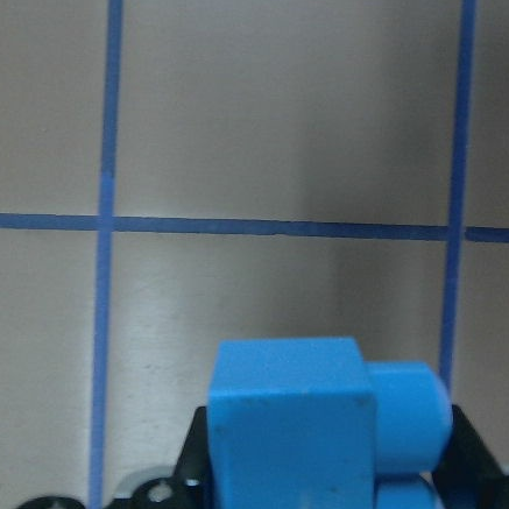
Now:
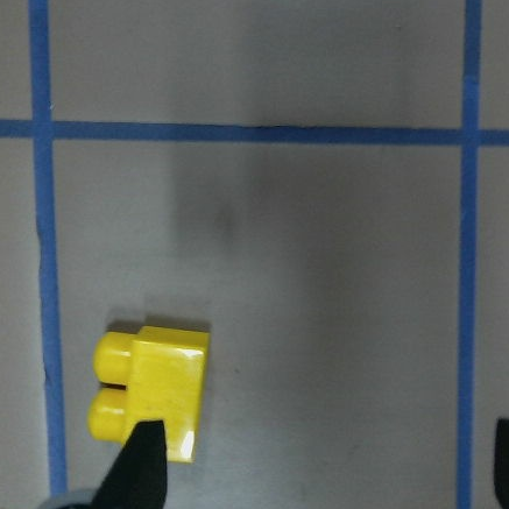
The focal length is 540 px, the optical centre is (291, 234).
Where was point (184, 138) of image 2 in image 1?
out of view
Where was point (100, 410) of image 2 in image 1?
out of view
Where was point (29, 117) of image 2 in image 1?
out of view
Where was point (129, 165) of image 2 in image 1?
out of view
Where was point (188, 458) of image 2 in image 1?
out of view
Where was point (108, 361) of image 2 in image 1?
out of view
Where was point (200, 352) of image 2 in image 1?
out of view
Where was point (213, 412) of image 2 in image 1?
out of view
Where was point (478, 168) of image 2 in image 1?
[107, 255]
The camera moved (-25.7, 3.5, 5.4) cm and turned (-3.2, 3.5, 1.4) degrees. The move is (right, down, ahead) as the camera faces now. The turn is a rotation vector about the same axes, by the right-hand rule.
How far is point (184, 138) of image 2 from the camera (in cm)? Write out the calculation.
Match in image 1: out of view, so can't triangulate
Depth by eye ≈ 29.5 cm
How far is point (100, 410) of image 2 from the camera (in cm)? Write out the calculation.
Match in image 1: out of view, so can't triangulate
Depth by eye ≈ 27.9 cm
